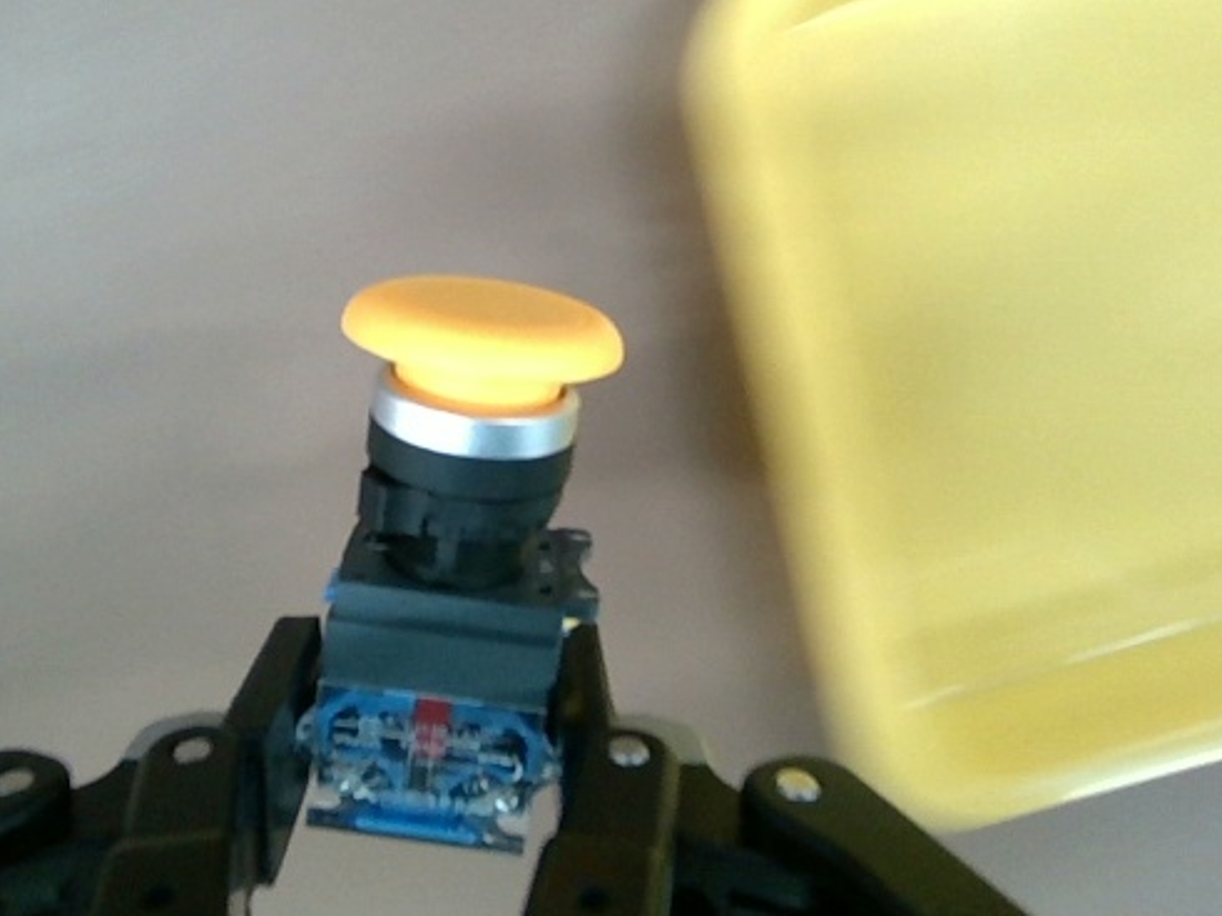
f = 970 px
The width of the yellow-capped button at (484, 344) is 36 mm.
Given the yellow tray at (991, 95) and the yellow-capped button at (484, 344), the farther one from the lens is the yellow tray.
